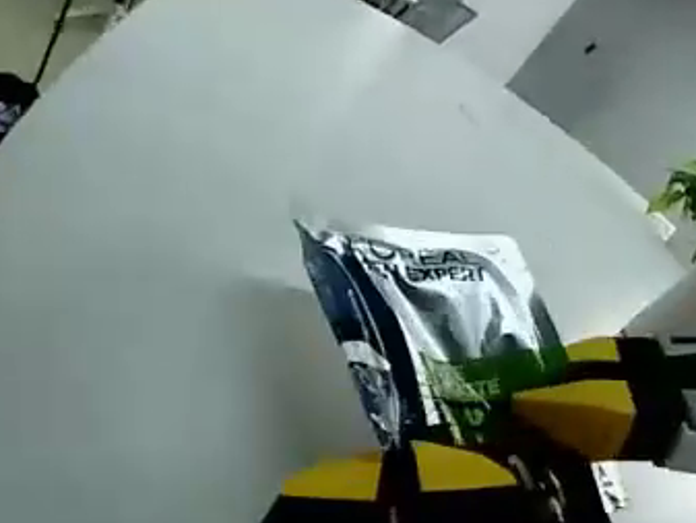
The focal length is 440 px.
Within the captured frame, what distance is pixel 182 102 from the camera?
24.3 cm

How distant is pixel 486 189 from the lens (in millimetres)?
409

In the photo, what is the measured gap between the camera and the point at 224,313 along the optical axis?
16.4 centimetres

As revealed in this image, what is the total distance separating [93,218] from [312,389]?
112 millimetres

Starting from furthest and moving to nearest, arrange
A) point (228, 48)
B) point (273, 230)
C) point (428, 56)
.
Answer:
point (428, 56), point (228, 48), point (273, 230)

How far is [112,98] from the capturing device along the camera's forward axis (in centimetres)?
21.0

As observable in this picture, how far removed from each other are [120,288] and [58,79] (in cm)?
15.0

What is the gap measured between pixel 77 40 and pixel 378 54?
176.5 cm

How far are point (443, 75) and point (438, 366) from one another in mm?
713

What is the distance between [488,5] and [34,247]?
10.011 ft

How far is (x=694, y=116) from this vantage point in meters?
2.107

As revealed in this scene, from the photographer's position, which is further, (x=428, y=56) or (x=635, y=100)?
(x=635, y=100)

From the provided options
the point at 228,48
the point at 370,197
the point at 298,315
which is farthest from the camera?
the point at 228,48

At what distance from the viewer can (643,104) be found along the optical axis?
248.2 cm

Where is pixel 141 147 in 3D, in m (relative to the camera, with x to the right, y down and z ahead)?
(-0.106, -0.056, 0.198)

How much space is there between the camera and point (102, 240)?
0.502 ft

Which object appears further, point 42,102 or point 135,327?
point 42,102

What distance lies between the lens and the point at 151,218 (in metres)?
0.175

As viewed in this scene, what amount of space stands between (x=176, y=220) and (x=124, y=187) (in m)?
0.030

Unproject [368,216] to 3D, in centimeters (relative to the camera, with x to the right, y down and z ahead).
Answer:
(1.2, -2.7, 26.2)

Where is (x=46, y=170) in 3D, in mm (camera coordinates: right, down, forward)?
(-135, -38, 156)

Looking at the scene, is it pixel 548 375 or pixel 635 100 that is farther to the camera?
pixel 635 100

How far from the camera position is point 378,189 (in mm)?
293
